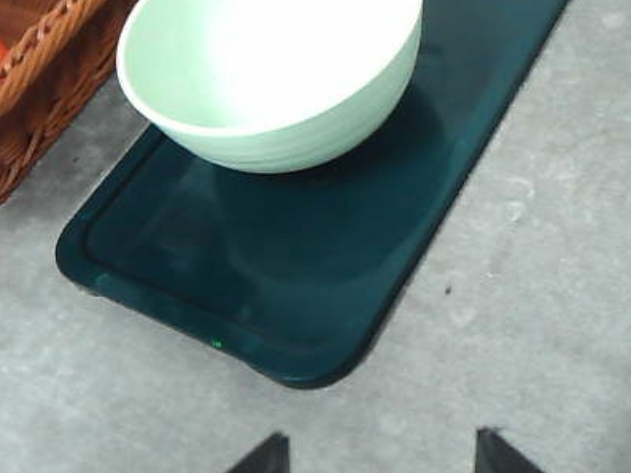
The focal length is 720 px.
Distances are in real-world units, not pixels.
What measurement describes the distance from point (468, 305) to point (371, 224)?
57mm

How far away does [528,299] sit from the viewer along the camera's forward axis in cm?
27.4

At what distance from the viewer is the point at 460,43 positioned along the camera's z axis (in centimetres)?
35.5

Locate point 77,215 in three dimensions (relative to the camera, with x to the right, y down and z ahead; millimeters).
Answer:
(-113, -10, 358)

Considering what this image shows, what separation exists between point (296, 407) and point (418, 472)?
0.179 feet

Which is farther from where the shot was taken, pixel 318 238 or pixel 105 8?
pixel 105 8

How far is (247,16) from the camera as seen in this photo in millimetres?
362

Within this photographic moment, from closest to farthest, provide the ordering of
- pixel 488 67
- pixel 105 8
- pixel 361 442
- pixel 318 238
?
pixel 361 442 → pixel 318 238 → pixel 488 67 → pixel 105 8

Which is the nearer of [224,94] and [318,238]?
[318,238]

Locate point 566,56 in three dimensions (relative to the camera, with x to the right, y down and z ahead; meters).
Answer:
(0.118, -0.085, 0.336)

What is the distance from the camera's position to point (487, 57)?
34.4 centimetres

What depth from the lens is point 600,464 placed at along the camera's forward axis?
0.23 meters

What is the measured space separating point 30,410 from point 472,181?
0.21 meters

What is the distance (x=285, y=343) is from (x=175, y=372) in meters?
0.05

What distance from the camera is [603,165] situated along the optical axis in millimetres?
297

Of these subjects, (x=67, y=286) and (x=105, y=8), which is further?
(x=105, y=8)

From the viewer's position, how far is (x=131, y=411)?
0.30m

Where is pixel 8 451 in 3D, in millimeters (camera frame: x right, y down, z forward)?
(-124, 88, 302)

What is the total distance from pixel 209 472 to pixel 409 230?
12.5cm

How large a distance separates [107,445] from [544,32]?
0.878 feet

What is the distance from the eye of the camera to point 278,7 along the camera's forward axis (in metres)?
0.36

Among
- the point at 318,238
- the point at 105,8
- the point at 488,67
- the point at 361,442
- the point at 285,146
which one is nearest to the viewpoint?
the point at 361,442

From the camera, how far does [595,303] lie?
26.5 centimetres
